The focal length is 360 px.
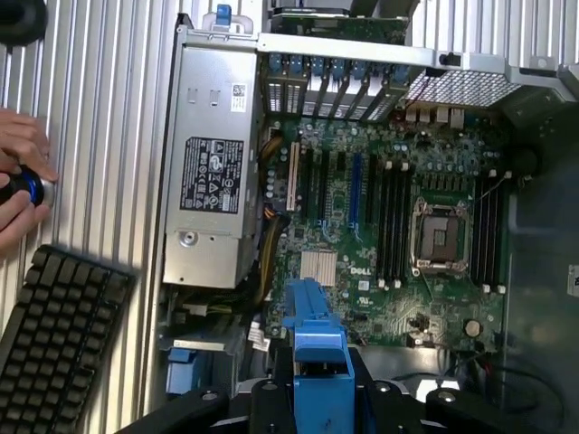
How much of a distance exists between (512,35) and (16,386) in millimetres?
798

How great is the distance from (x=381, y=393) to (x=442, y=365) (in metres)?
0.44

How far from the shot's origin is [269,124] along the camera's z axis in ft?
1.51

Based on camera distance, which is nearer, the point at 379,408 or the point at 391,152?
the point at 379,408

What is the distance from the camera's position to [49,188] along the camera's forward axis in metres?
0.47

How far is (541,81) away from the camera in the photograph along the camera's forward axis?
1.103 feet

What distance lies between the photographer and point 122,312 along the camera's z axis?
1.524 feet

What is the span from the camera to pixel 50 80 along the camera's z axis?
0.48 m

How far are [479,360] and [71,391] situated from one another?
1.706ft

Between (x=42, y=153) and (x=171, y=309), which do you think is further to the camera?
(x=42, y=153)

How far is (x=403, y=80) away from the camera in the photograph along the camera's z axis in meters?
0.35

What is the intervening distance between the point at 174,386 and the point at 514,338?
408mm

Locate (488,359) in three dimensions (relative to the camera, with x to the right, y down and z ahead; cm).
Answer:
(26.2, 18.2, 46.3)

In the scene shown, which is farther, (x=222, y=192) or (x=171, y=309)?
(x=171, y=309)

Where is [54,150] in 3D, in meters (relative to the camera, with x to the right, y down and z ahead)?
(-0.317, -0.096, 0.477)

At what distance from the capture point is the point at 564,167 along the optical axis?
1.259ft

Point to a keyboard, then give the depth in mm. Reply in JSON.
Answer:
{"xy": [54, 344], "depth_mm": 432}

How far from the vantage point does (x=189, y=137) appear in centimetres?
31.1
